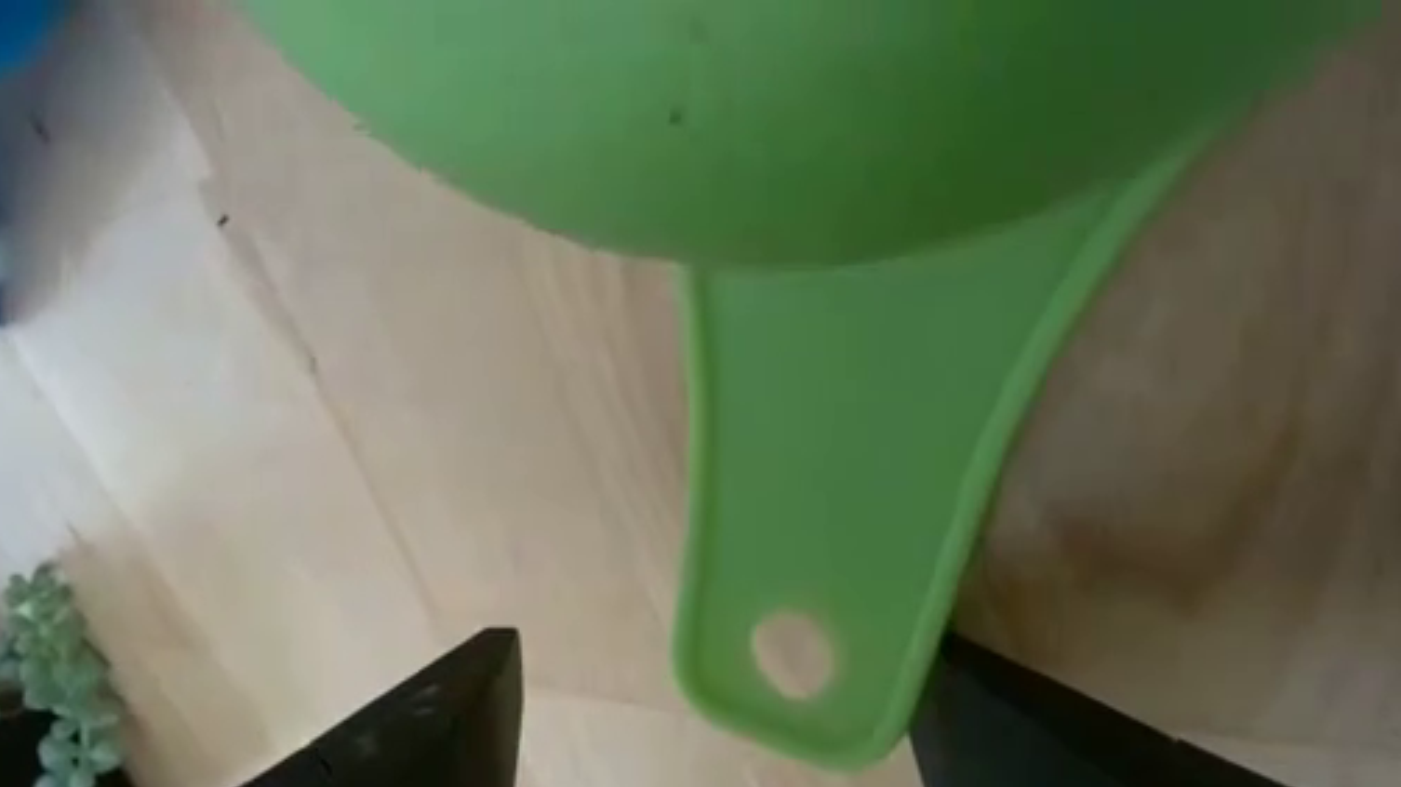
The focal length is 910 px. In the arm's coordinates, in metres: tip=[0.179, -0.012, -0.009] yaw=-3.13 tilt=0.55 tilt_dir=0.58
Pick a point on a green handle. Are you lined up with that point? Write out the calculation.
Green handle: at (863, 364)
Where the gripper would land: (748, 647)
Error right in the picture ≈ 0.008 m
Error up in the picture ≈ 0.041 m
Picture right, in the arm's axes = (cos(yaw), sin(yaw)) = (cos(-3.13), sin(-3.13)) = (-1.000, -0.012)
Picture up, in the arm's axes = (-sin(yaw), cos(yaw)) = (0.012, -1.000)
Move = error right × picture right + error up × picture up = 0.008 × (-1.000, -0.012) + 0.041 × (0.012, -1.000) = (-0.008, -0.041) m
Target = tip + move = (0.179, -0.012) + (-0.008, -0.041) = (0.171, -0.053) m
Distance to move = √((-0.008)² + (-0.041)²) = 0.042 m
Lined up (within 0.02 m)? 0.042 ≥ 0.02, so no
